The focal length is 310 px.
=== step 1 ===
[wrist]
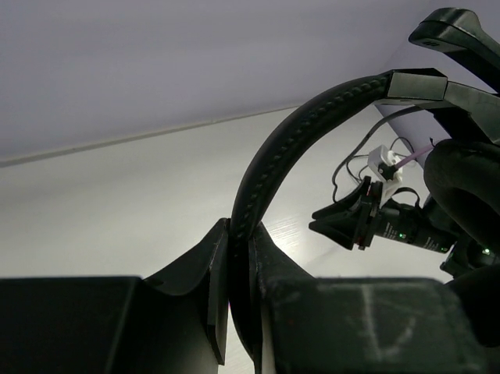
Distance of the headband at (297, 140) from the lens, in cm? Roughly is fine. Depth: 12 cm.
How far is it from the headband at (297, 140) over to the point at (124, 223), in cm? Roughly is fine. It's about 60 cm.
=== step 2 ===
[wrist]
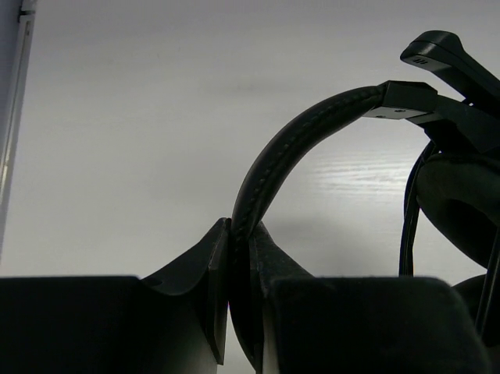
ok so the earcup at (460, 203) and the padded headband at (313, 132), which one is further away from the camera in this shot The more distant is the earcup.
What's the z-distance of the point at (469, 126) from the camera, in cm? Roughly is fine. Its depth is about 13 cm.
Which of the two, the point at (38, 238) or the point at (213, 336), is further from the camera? It would be the point at (38, 238).
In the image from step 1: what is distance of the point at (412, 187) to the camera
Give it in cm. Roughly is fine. It's about 85 cm away.
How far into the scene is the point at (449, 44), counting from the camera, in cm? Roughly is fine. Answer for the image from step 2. It's roughly 12 cm from the lens.
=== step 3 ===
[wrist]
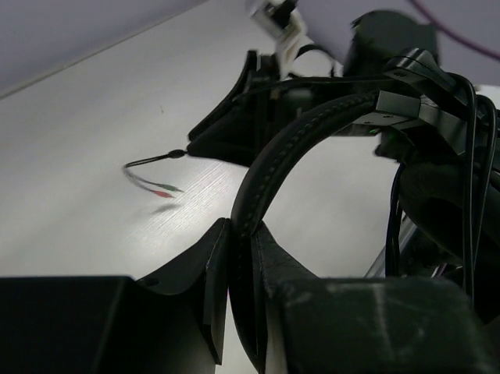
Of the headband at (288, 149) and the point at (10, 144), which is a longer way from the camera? the point at (10, 144)
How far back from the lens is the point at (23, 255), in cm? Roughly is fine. Its depth is about 45 cm.
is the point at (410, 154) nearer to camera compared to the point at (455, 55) Yes
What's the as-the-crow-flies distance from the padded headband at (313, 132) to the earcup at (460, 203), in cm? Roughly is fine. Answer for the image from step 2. Estimated: 9 cm.
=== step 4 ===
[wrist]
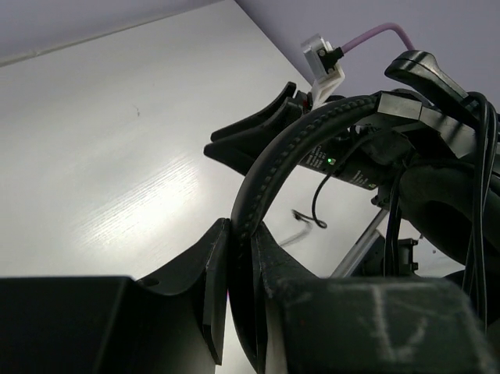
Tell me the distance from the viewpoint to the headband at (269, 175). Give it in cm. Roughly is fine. Around 13 cm.
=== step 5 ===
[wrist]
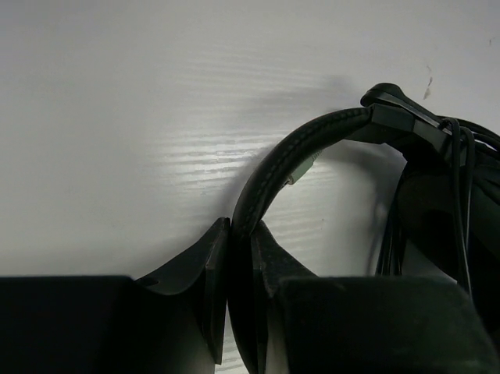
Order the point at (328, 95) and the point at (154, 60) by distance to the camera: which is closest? the point at (154, 60)
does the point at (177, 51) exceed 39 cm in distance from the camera No
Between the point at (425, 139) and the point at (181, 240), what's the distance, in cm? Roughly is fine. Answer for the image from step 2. About 31 cm.
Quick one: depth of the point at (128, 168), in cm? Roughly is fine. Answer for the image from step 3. Maybe 55 cm.
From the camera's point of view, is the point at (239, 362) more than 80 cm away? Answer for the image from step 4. No
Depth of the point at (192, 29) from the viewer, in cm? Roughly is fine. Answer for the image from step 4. Somewhere near 75 cm.
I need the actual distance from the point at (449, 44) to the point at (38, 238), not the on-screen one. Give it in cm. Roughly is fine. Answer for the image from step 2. It comes to 46 cm.
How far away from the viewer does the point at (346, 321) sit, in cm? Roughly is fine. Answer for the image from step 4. That's 3 cm.
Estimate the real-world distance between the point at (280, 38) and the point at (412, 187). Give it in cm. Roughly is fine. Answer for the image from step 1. Best guess: 53 cm.
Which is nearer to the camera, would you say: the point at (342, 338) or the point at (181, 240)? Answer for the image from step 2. the point at (342, 338)
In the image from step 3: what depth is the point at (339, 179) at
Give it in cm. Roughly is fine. 65 cm from the camera.
